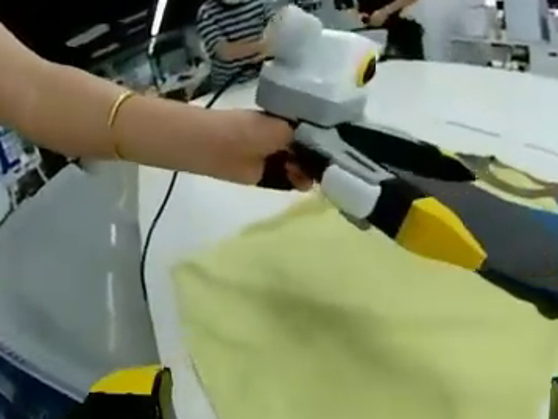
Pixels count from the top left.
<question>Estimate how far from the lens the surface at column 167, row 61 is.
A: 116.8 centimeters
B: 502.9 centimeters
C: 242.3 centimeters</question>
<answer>B</answer>
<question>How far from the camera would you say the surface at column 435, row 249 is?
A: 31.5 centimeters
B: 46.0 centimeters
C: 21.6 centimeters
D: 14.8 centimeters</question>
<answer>D</answer>
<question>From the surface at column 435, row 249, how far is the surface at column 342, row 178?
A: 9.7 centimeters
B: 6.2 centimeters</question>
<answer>B</answer>
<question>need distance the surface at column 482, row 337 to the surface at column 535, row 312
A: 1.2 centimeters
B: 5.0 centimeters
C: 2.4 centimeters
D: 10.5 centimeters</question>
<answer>B</answer>
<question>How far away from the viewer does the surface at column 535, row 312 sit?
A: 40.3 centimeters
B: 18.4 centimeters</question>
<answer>B</answer>
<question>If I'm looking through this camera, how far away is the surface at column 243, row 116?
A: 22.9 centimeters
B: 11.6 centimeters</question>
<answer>A</answer>
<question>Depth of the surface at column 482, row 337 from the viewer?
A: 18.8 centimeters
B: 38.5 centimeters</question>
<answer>A</answer>
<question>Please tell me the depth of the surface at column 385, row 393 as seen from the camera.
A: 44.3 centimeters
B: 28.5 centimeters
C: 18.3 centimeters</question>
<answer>C</answer>
